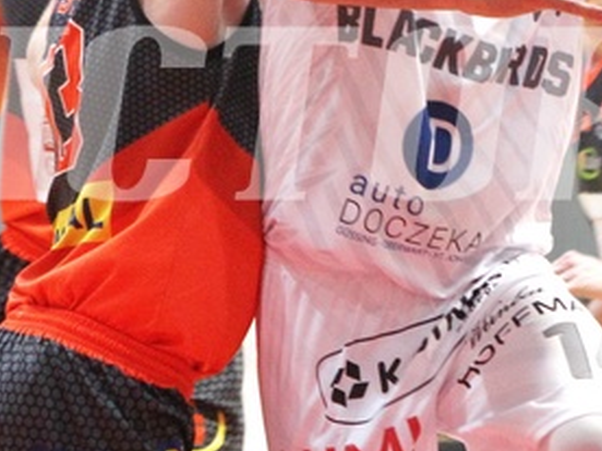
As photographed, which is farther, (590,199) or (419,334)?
(590,199)

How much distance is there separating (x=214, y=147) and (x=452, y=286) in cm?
56

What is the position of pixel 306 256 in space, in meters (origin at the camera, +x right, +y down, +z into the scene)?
(0.01, 0.06, 3.51)

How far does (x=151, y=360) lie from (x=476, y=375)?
2.02 feet

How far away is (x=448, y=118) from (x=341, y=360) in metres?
0.50

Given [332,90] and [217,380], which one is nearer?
[332,90]

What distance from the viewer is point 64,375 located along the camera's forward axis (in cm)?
317

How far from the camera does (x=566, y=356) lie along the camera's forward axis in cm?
338

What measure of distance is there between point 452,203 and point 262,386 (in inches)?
20.2

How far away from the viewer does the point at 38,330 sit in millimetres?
3251

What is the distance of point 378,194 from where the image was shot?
11.5 feet

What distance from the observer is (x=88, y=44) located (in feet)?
11.0

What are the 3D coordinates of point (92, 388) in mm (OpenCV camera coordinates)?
(-348, 273, 3162)

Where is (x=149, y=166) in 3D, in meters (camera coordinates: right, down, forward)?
(-0.26, -0.10, 3.26)

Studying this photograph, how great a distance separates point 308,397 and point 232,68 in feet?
2.13

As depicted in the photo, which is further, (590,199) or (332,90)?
(590,199)

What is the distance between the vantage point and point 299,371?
3.54 m

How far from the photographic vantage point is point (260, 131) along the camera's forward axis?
11.5 feet

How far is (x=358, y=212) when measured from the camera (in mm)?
3487

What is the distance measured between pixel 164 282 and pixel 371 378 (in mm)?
512

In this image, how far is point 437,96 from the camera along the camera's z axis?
352cm
